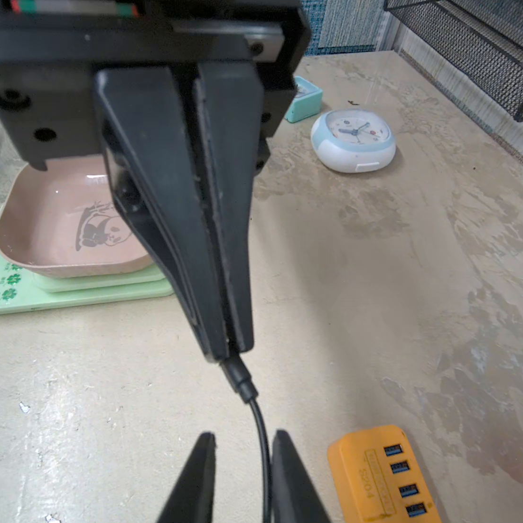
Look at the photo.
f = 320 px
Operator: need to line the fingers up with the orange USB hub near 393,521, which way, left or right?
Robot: Right
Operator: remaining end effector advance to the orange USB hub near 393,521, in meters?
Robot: 0.051 m
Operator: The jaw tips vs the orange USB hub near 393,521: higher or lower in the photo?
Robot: Higher
